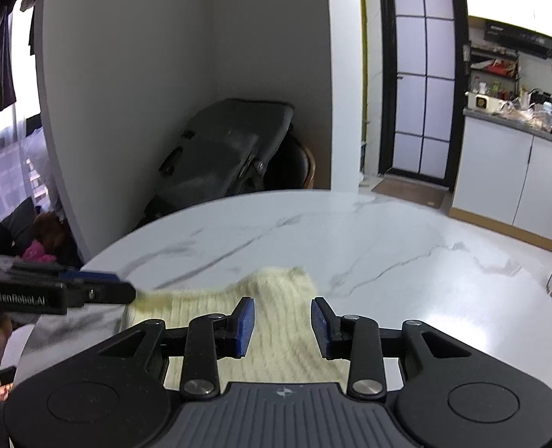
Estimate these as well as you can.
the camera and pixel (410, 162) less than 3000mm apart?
Yes.
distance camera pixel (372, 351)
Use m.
Approx. 0.070m.
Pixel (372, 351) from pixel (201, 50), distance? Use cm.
Approx. 107.8cm.
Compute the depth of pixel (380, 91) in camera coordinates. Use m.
Approx. 2.132m.
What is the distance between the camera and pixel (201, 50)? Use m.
Approx. 0.869m.
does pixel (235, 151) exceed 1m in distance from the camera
No.
